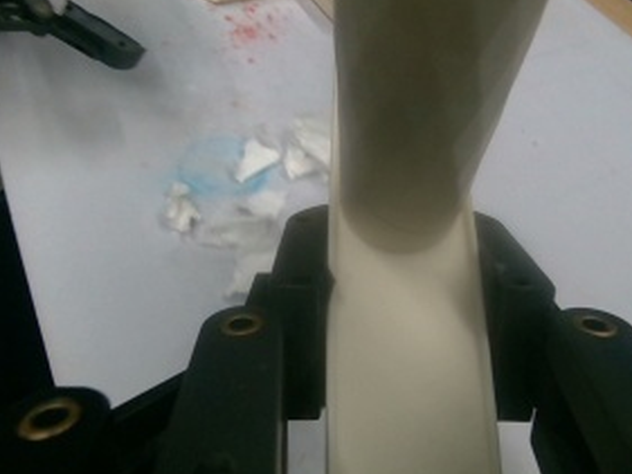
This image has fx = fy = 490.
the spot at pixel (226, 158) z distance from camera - 11 inches
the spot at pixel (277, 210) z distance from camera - 11 inches
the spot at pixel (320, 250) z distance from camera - 4 inches
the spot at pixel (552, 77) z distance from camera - 14 inches
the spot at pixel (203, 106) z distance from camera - 12 inches
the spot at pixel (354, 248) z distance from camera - 4 inches
